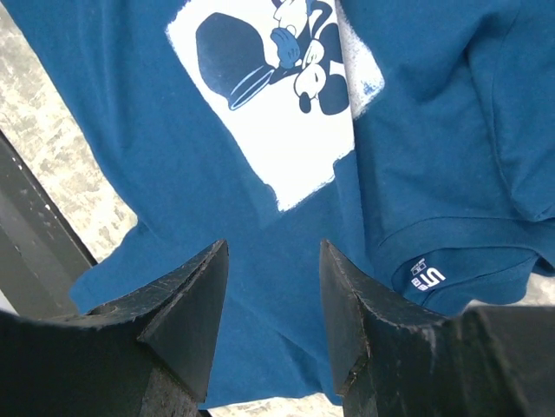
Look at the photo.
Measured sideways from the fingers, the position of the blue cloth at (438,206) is 11.1 centimeters right.
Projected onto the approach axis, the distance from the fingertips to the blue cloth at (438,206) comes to 7.0 centimeters.
